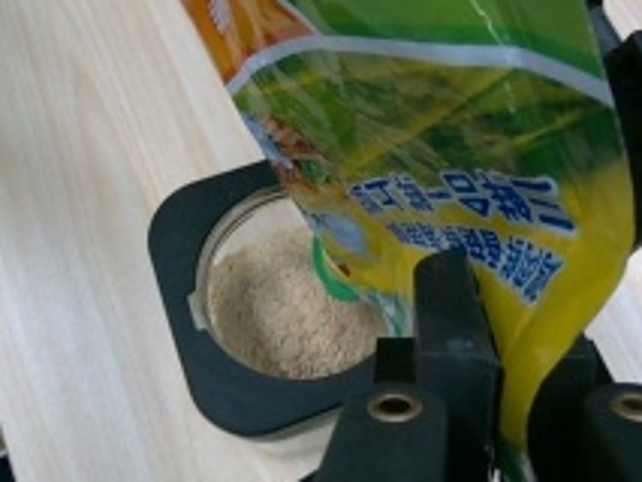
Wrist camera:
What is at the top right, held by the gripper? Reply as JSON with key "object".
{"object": "plastic pouch"}

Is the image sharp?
No, slightly blurry.

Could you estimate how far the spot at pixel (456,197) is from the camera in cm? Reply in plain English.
Depth: 8.8 cm.

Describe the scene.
A black gripper holds a green and yellow plastic pouch with blue and white printed characters over a clear container with a black square rim. The container holds a pale brown, grainy powder. It stands on a light wood-grain surface.

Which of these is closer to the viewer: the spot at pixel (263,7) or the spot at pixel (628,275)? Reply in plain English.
Going with the spot at pixel (263,7).

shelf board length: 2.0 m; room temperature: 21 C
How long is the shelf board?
The shelf board is 2.0 m long.

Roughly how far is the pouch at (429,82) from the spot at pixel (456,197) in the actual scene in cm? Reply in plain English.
About 1.8 cm.

